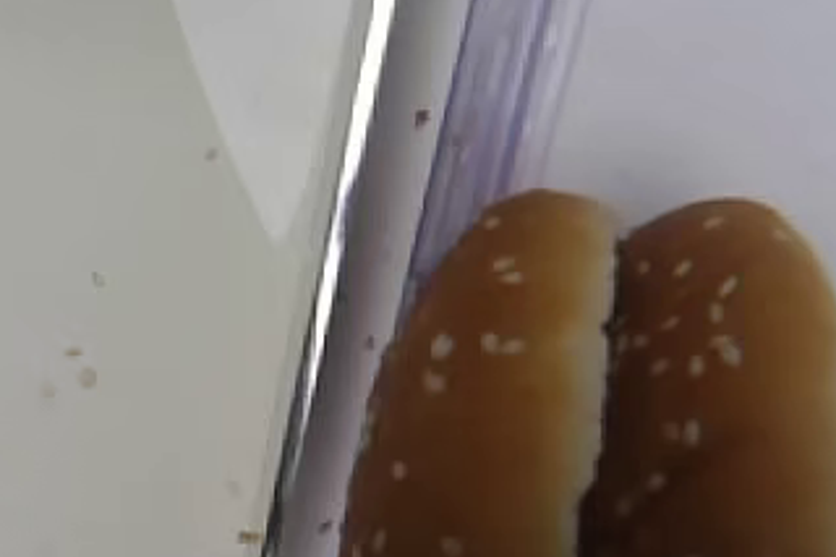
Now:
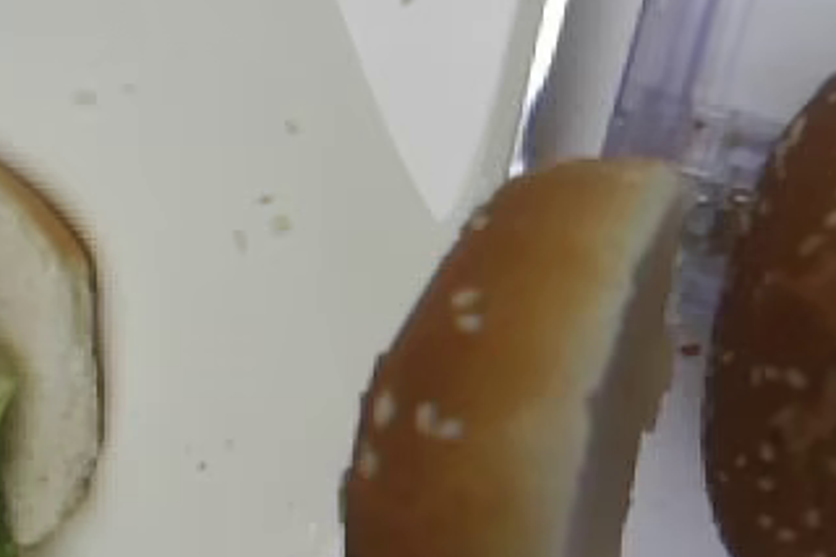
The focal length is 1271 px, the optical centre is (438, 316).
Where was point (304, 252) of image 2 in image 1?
[113, 406]
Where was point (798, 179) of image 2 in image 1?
hidden
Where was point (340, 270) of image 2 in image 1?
[152, 424]
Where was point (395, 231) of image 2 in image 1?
[206, 384]
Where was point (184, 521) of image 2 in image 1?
out of view
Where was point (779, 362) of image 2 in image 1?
hidden
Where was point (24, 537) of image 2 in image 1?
out of view
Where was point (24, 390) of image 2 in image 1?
out of view
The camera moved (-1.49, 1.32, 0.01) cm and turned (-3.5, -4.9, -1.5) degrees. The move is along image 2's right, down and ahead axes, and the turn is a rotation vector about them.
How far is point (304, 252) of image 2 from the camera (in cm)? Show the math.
Match in image 1: (113, 406)
Lens distortion: small
Corrected for the turn = (113, 406) rotated by (3.5, 4.9, 1.5) degrees = (226, 320)
Shift in x = 226 - 304 = -78 px
Pixels from centre = 226 - 438 = -212 px
Depth = (focal length * move right - pixels from centre * move ahead) / shift = (1271 * (-1.49) - (-212) * 0.01) / (-78) = (-1893.79 - (-2.12)) / (-78) = -1891.67 / (-78) = 24.3 cm
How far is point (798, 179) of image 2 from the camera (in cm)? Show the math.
Match in image 1: hidden, so can't triangulate
Depth ≈ 16.6 cm
